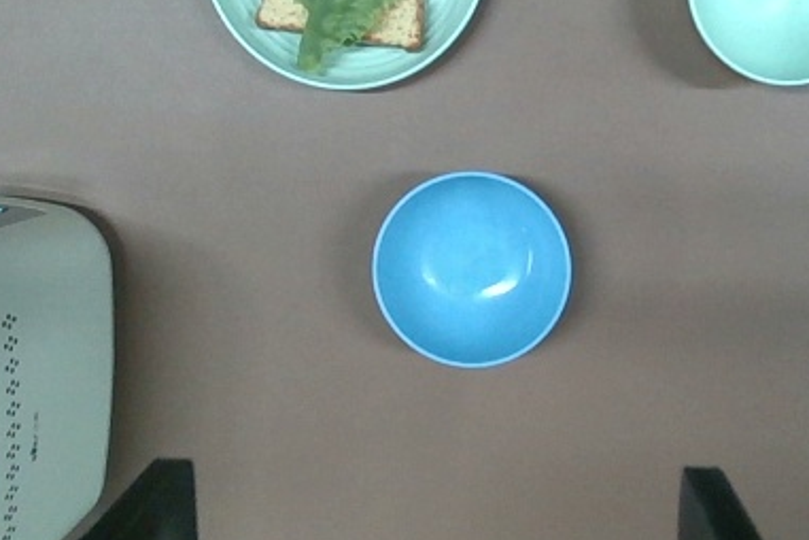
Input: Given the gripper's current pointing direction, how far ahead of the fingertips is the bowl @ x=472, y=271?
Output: 0.444 metres
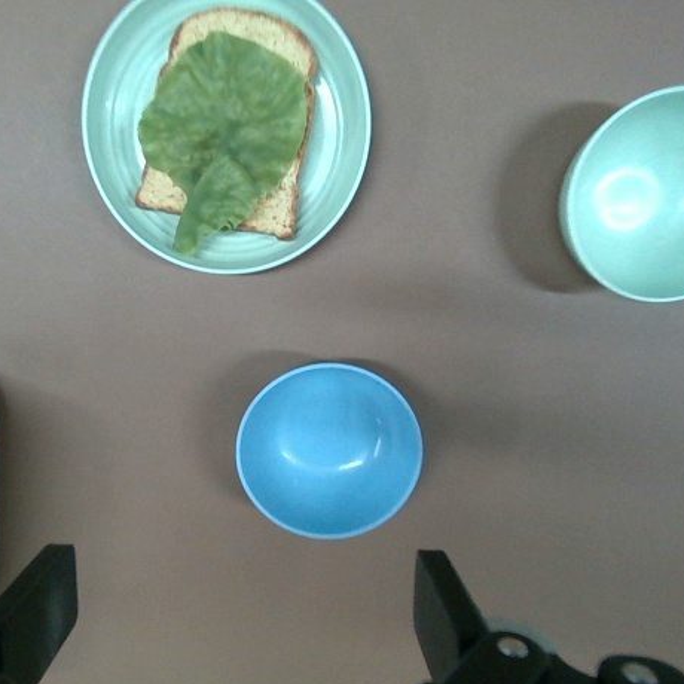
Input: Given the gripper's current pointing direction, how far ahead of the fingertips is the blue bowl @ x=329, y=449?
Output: 0.303 metres
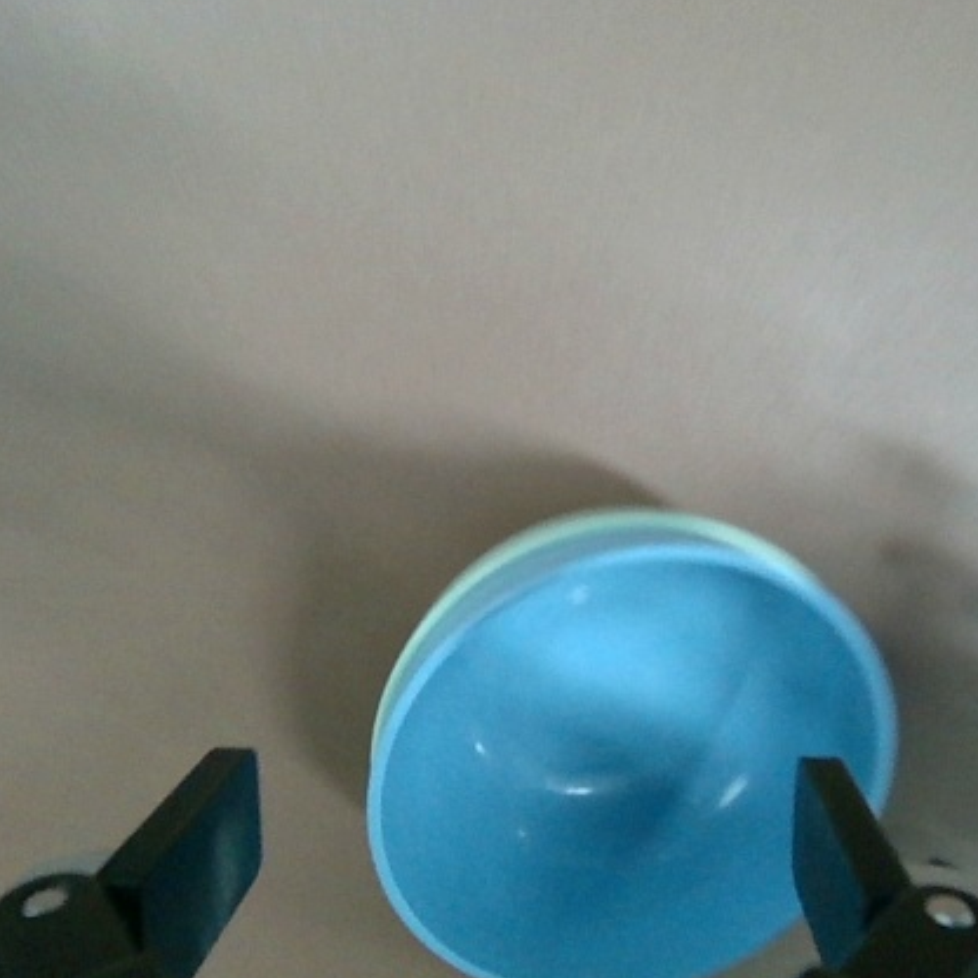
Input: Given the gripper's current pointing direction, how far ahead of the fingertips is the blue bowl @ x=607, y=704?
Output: 0.115 metres
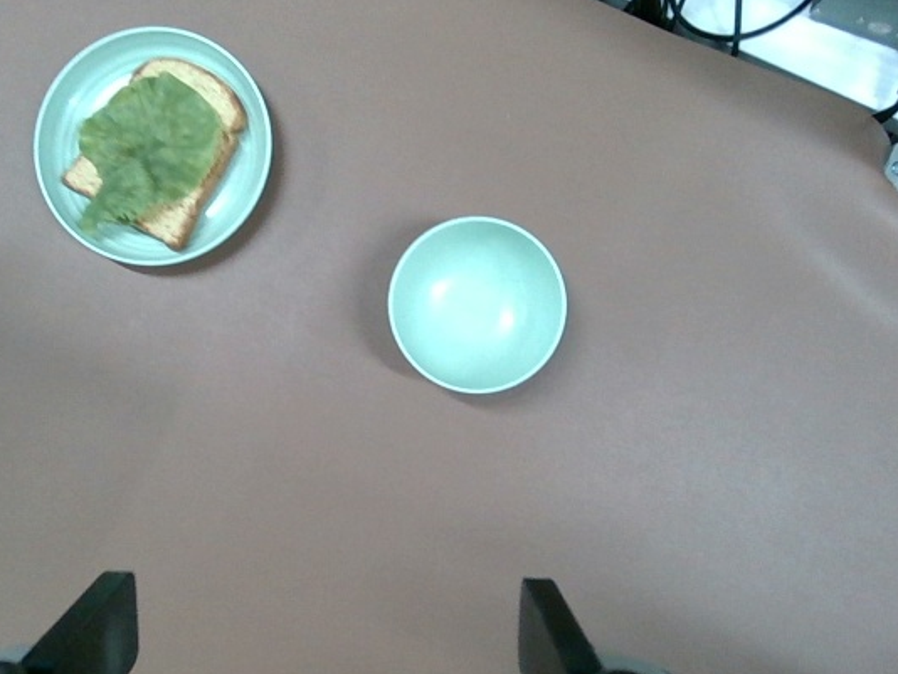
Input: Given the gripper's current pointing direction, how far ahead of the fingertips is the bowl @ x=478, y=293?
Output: 0.385 metres
